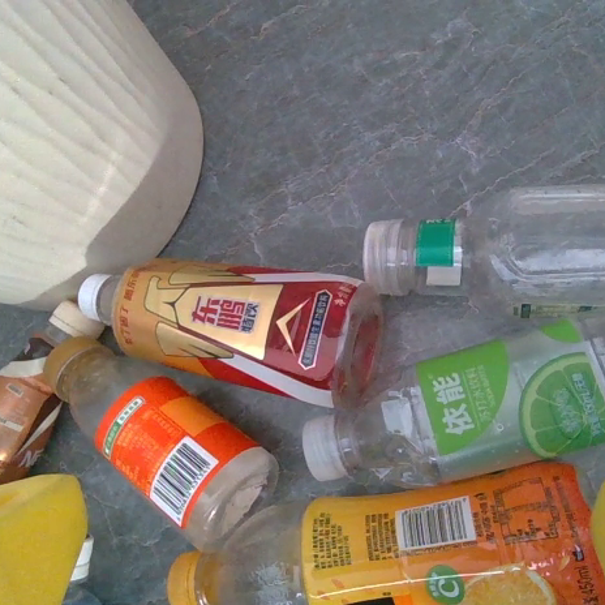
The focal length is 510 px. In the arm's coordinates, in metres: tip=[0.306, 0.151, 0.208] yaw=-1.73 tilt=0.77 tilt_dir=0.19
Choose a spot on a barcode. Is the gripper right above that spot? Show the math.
Barcode: at (443, 522)
Where the gripper would land: (442, 468)
Offset right in the image ≈ 0.000 m
Offset up in the image ≈ -0.021 m
Image right, in the arm's axes = (cos(yaw), sin(yaw)) = (cos(-1.73), sin(-1.73)) = (-0.159, -0.987)
Image up, in the arm's axes = (-sin(yaw), cos(yaw)) = (0.987, -0.159)
Move = offset right · image right + offset up · image up = 0.000 · (-0.159, -0.987) + (-0.021) · (0.987, -0.159) = (-0.021, 0.003) m
Goal = tip + move = (0.306, 0.151) + (-0.021, 0.003) = (0.285, 0.154) m
Distance to move = √((-0.021)² + 0.003²) = 0.021 m
Lined up (within 0.02 m)? 0.021 ≥ 0.02, so no
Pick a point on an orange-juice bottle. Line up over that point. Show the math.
Orange-juice bottle: at (206, 475)
Where the gripper would land: (442, 468)
Offset right in the image ≈ -0.109 m
Offset up in the image ≈ -0.004 m
Image right, in the arm's axes = (cos(yaw), sin(yaw)) = (cos(-1.73), sin(-1.73)) = (-0.159, -0.987)
Image up, in the arm's axes = (-sin(yaw), cos(yaw)) = (0.987, -0.159)
Move = offset right · image right + offset up · image up = -0.109 · (-0.159, -0.987) + (-0.004) · (0.987, -0.159) = (0.013, 0.108) m
Goal = tip + move = (0.306, 0.151) + (0.013, 0.108) = (0.319, 0.259) m
Distance to move = √(0.013² + 0.108²) = 0.109 m
Lined up before the move (within 0.02 m)? 0.109 ≥ 0.02, so no
